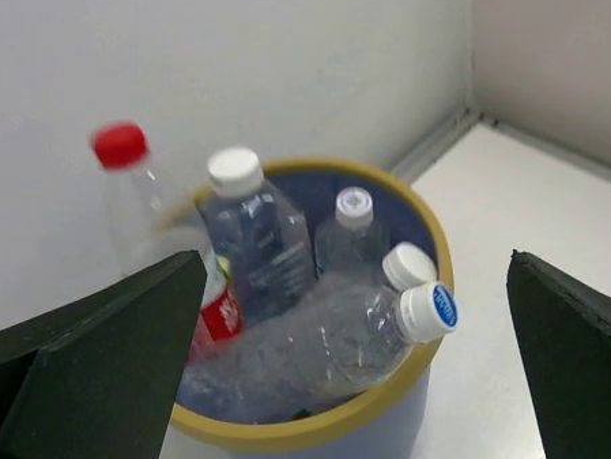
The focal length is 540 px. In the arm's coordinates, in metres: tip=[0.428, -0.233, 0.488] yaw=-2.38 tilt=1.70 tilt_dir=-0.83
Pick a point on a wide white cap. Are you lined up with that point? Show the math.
Wide white cap: at (427, 307)
Spot straight below the gripper: below the image
Error right in the image ~ 0.022 m
Error up in the image ~ 0.077 m
Image right, in the arm's axes = (cos(yaw), sin(yaw)) = (cos(-2.38), sin(-2.38)) = (-0.724, -0.690)
Image up, in the arm's axes = (-sin(yaw), cos(yaw)) = (0.690, -0.724)
Move = error right * image right + error up * image up = 0.022 * (-0.724, -0.690) + 0.077 * (0.690, -0.724) = (0.037, -0.071) m
New position = tip + move = (0.428, -0.233) + (0.037, -0.071) = (0.465, -0.304) m
Distance to move = sqrt(0.037**2 + (-0.071)**2) = 0.080 m
Lined up (within 0.02 m)? 0.080 >= 0.02, so no
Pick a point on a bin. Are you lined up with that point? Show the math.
Bin: at (328, 456)
Spot straight below the gripper: below the image
Error right in the image ~ -0.056 m
Error up in the image ~ 0.056 m
Image right, in the arm's axes = (cos(yaw), sin(yaw)) = (cos(-2.38), sin(-2.38)) = (-0.724, -0.690)
Image up, in the arm's axes = (-sin(yaw), cos(yaw)) = (0.690, -0.724)
Move = error right * image right + error up * image up = -0.056 * (-0.724, -0.690) + 0.056 * (0.690, -0.724) = (0.079, -0.002) m
New position = tip + move = (0.428, -0.233) + (0.079, -0.002) = (0.507, -0.235) m
Distance to move = sqrt(0.079**2 + (-0.002)**2) = 0.079 m
Lined up (within 0.02 m)? 0.079 >= 0.02, so no
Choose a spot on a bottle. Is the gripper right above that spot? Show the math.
Bottle: at (155, 224)
Spot straight below the gripper: below the image
Error right in the image ~ -0.156 m
Error up in the image ~ 0.160 m
Image right, in the arm's axes = (cos(yaw), sin(yaw)) = (cos(-2.38), sin(-2.38)) = (-0.724, -0.690)
Image up, in the arm's axes = (-sin(yaw), cos(yaw)) = (0.690, -0.724)
Move = error right * image right + error up * image up = -0.156 * (-0.724, -0.690) + 0.160 * (0.690, -0.724) = (0.223, -0.008) m
New position = tip + move = (0.428, -0.233) + (0.223, -0.008) = (0.651, -0.241) m
Distance to move = sqrt(0.223**2 + (-0.008)**2) = 0.223 m
Lined up (within 0.02 m)? 0.223 >= 0.02, so no
